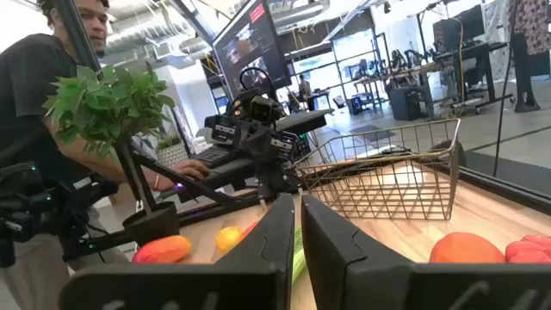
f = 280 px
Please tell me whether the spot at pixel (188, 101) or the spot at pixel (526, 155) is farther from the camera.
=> spot at pixel (188, 101)
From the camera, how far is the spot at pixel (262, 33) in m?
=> 1.12
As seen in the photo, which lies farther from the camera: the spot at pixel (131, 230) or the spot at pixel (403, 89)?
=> spot at pixel (403, 89)
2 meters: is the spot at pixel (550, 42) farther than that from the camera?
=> Yes.
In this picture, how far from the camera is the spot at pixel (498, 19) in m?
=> 3.53
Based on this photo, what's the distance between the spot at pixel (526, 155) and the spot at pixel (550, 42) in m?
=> 1.84
